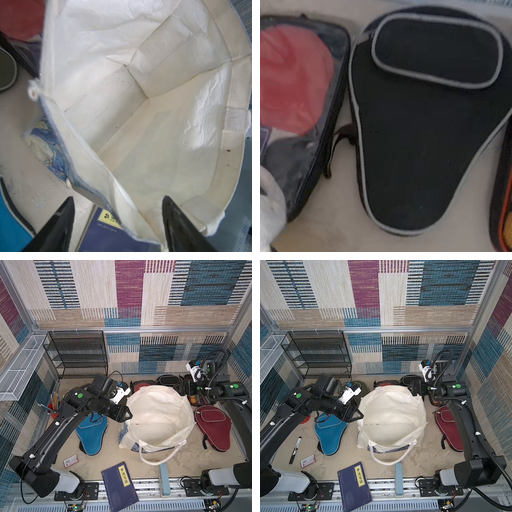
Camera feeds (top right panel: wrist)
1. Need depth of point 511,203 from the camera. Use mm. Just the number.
400
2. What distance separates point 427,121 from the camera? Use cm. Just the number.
41.2
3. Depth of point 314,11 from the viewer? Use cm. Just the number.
49.4
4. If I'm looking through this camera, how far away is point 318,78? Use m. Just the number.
0.426
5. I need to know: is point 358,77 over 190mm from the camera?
yes
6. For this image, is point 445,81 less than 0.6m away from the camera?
yes
